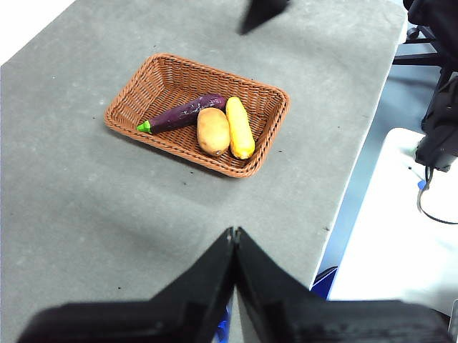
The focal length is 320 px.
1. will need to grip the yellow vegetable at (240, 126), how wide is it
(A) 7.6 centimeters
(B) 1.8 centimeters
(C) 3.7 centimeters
(C)
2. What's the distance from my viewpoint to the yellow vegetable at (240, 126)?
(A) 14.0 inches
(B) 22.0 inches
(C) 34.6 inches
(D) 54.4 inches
(B)
